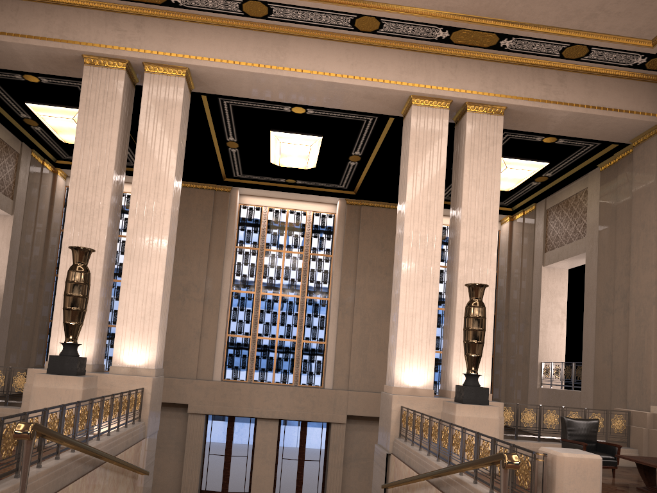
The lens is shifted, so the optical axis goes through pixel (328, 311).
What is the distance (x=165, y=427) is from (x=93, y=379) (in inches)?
328

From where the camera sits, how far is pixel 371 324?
54.6 feet

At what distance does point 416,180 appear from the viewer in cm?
1017

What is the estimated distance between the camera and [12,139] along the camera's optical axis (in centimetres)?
1372

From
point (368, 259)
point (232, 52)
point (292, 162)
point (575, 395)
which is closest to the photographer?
point (232, 52)

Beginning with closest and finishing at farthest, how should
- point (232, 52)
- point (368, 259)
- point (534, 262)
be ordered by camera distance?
point (232, 52)
point (534, 262)
point (368, 259)

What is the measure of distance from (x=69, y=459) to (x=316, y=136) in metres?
9.19

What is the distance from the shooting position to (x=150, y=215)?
9629mm

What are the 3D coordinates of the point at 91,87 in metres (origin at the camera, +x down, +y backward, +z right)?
(-3.85, -9.73, -4.08)

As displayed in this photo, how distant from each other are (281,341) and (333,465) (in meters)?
3.92

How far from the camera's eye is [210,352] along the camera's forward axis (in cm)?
1615

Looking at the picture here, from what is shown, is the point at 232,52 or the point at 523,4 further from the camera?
the point at 232,52

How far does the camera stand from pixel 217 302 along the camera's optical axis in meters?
16.3

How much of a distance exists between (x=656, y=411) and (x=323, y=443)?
9.04 meters

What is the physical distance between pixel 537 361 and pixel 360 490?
622cm

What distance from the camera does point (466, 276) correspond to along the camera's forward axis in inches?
398

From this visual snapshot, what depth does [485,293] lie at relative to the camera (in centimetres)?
1011

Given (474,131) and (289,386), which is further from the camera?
(289,386)

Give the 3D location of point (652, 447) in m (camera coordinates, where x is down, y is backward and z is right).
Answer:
(2.36, -9.80, 5.61)

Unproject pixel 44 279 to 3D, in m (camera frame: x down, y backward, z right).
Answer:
(-0.89, -15.81, -7.94)

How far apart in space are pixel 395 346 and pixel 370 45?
17.7 ft

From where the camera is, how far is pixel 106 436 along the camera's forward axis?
719 cm

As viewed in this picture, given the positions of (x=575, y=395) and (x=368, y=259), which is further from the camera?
(x=368, y=259)
